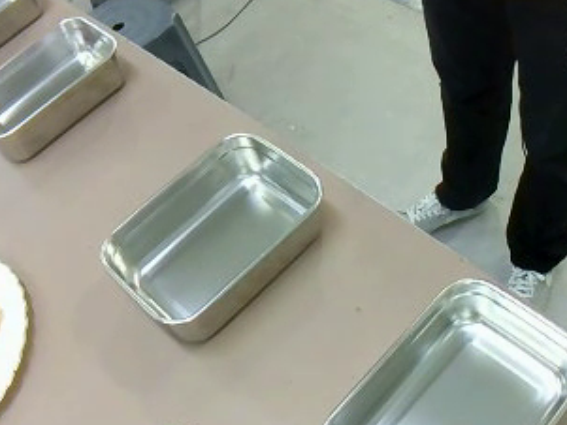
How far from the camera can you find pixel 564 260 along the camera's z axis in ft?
5.02

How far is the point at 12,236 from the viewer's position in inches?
27.40

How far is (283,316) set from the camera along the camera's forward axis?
577mm

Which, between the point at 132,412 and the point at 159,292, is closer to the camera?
the point at 132,412

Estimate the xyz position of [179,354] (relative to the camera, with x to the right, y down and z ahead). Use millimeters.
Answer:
(-91, 122, 575)

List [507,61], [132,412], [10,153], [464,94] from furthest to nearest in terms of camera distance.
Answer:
1. [464,94]
2. [507,61]
3. [10,153]
4. [132,412]

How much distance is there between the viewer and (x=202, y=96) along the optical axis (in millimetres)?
758

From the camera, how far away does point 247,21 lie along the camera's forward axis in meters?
2.33

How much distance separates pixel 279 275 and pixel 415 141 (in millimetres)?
1338

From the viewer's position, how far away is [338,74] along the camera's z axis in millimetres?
2087

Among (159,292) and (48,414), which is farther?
(159,292)

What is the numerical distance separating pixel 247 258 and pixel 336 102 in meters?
1.46

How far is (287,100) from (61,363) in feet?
5.11

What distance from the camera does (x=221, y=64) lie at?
2.22 m

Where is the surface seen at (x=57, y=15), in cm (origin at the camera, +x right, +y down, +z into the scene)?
(-33.0, -28.5, 92.4)

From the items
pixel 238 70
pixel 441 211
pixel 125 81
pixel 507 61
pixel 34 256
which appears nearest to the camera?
pixel 34 256

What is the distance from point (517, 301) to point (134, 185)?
0.41 metres

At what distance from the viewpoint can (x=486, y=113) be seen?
1.33 meters

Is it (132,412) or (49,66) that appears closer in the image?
(132,412)

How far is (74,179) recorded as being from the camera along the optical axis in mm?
724

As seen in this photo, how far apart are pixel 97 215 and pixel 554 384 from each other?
46.9 centimetres

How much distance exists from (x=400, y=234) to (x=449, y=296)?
0.368 ft

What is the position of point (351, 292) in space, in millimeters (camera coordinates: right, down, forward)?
(58, 69, 578)
